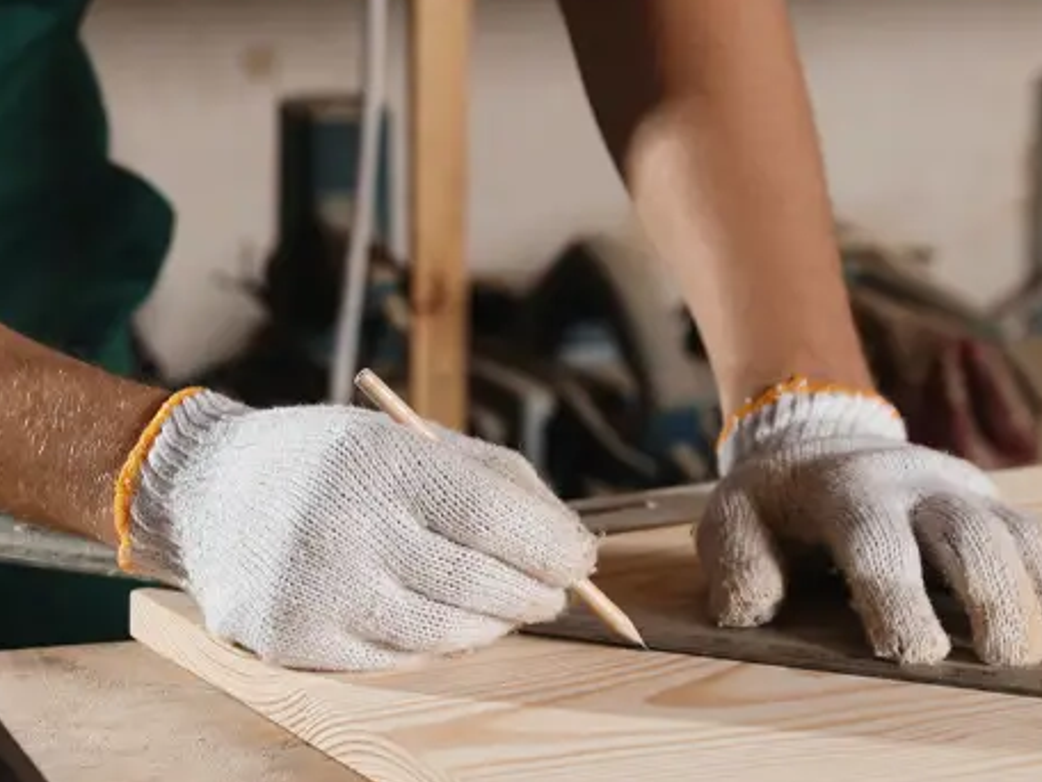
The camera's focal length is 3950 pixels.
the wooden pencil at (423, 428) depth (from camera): 131 cm
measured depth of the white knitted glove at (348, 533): 126 cm
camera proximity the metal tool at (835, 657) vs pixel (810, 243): The metal tool at (835, 657)
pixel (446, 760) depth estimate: 120 cm
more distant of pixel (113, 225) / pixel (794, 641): Pixel (113, 225)
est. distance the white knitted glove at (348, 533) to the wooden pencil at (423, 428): 7 cm
